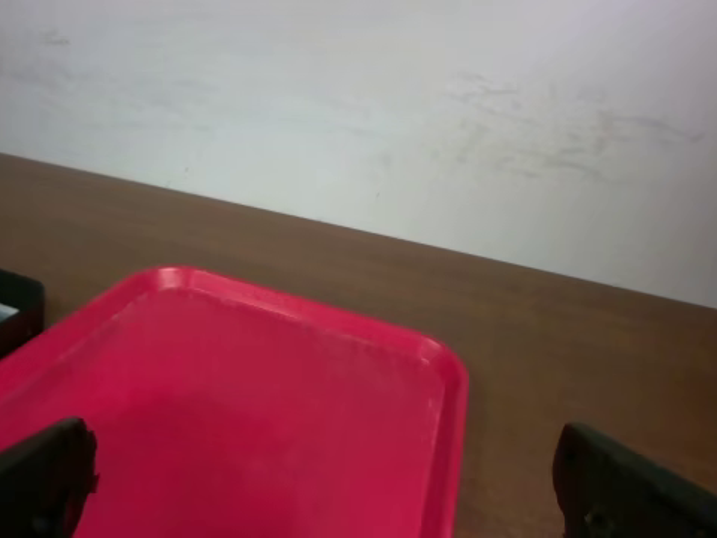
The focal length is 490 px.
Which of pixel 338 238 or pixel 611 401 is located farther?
pixel 338 238

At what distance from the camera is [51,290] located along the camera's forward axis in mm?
411

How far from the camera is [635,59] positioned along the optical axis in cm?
50.7

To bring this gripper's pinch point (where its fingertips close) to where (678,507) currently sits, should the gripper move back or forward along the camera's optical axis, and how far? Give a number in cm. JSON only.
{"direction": "back", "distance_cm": 2.8}

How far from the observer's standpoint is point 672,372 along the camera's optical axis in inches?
18.32

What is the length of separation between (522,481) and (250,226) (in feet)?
1.359

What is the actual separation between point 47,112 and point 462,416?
27.02 inches

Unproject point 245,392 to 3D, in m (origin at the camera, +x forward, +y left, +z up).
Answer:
(0.341, 0.081, -0.088)

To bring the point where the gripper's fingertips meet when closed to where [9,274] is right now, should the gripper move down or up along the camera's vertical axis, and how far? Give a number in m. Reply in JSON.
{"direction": "up", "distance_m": 0.030}

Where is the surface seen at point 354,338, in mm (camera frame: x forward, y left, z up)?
(420, 4, -60)

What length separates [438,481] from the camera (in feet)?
0.973

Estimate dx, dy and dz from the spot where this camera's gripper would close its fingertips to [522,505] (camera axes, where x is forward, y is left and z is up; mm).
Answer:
(208, -107, -110)

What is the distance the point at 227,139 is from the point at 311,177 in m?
0.121

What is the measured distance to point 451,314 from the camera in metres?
0.490

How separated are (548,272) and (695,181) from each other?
0.176m

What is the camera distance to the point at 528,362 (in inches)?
17.28

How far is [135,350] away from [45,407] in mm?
74

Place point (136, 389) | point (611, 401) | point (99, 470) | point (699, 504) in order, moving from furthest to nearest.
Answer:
point (611, 401) > point (136, 389) > point (99, 470) > point (699, 504)

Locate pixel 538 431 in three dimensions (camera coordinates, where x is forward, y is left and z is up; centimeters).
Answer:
(36.5, -13.1, -11.9)

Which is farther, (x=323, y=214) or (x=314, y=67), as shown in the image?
(x=323, y=214)

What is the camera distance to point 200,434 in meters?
0.302

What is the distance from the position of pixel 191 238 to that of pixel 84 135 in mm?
278

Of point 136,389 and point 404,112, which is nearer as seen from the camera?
point 136,389

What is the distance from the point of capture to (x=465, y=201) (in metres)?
0.602

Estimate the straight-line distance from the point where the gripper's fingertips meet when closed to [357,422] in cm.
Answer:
25.1

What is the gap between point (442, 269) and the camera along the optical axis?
0.577 meters

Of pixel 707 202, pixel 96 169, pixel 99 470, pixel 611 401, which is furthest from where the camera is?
pixel 96 169
